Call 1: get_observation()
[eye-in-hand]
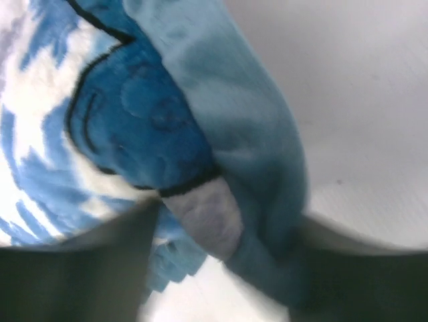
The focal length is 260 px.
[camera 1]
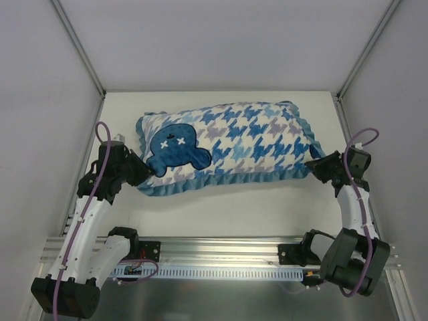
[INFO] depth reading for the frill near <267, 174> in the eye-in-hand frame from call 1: 11.4 centimeters.
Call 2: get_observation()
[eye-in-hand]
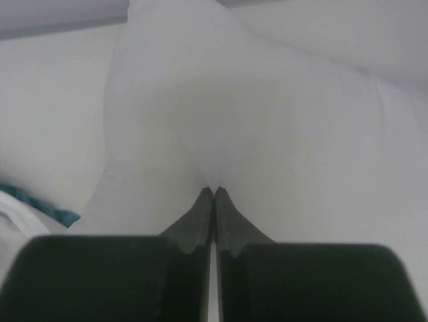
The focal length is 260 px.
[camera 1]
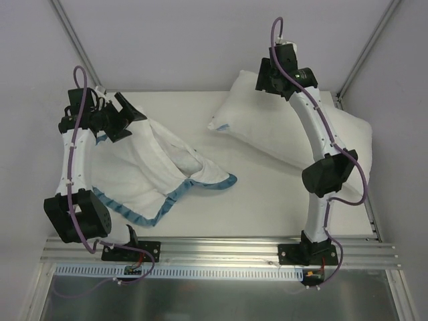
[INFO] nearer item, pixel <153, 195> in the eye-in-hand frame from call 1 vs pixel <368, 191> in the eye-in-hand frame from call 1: Pixel <153, 195> in the eye-in-hand frame from call 1.
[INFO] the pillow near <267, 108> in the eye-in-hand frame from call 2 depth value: 36.5 centimeters.
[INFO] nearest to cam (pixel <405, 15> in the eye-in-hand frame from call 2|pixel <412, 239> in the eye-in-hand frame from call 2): Pixel <412, 239> in the eye-in-hand frame from call 2.
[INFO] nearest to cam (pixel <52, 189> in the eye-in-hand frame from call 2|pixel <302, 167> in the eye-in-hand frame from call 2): Pixel <302, 167> in the eye-in-hand frame from call 2.
